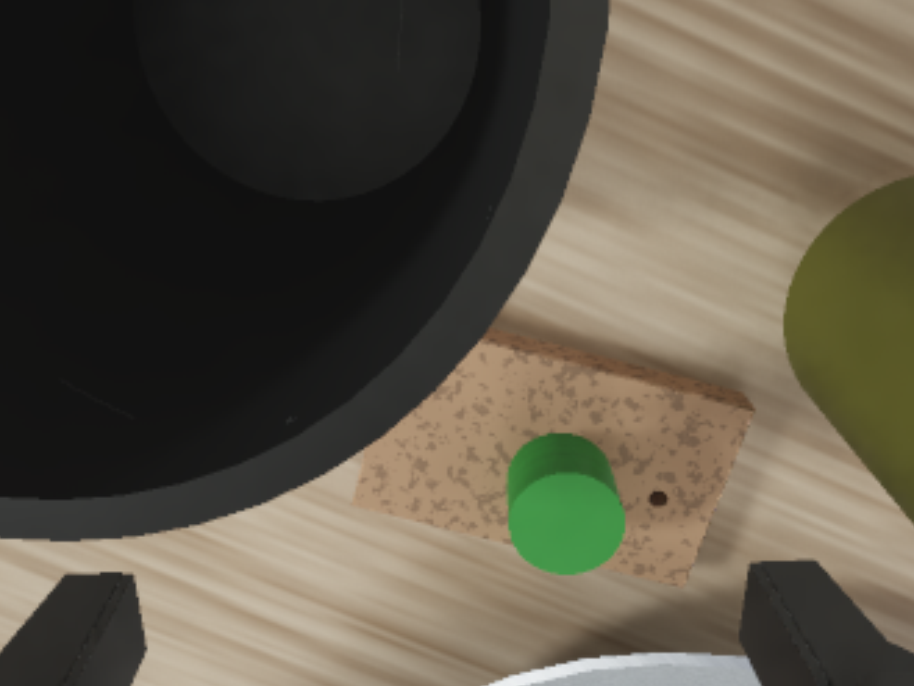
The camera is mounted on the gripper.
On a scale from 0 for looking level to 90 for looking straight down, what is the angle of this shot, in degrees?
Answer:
70 deg
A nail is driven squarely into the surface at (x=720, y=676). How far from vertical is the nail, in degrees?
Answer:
31 deg
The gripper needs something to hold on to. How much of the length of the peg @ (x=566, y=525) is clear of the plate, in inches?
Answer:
0.7 in
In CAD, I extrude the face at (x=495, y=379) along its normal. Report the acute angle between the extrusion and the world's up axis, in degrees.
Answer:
0 deg
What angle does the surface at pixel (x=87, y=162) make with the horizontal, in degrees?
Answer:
86 deg
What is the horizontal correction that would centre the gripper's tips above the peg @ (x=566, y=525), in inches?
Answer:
1.0 in
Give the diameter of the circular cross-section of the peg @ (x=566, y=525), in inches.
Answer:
0.9 in
